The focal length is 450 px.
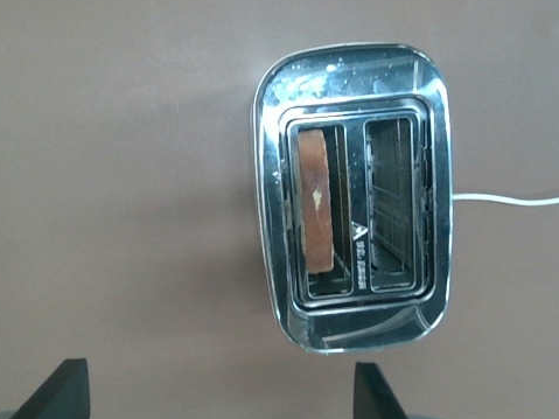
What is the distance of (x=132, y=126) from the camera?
20.13 inches

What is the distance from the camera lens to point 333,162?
37.7 cm

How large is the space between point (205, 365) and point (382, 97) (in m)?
0.402

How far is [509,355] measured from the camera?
23.82 inches

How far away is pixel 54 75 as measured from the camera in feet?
1.620

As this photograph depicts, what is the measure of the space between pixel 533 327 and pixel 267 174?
0.455 m

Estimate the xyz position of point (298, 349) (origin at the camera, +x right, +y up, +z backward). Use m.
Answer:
(0.023, -0.179, -0.579)

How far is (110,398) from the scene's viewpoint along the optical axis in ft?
1.868

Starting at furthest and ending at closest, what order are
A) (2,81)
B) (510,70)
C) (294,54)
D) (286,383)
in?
(286,383) → (510,70) → (2,81) → (294,54)

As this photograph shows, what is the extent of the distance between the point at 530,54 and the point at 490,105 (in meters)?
0.072

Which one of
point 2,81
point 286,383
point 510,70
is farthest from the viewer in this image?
point 286,383

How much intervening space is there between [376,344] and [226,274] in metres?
0.225

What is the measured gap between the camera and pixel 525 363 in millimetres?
609

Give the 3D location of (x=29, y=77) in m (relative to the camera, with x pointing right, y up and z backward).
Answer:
(-0.282, 0.149, -0.492)

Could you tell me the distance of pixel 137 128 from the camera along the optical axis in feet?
1.680

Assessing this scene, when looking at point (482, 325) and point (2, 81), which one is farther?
point (482, 325)

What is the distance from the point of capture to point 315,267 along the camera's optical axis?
1.089ft

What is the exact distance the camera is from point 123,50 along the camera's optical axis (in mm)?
496

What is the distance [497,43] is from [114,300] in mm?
546

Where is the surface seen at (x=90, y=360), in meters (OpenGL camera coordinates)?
(-0.239, -0.191, -0.558)

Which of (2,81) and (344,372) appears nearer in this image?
(2,81)

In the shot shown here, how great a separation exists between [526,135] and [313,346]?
37.7 cm

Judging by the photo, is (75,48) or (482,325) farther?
(482,325)
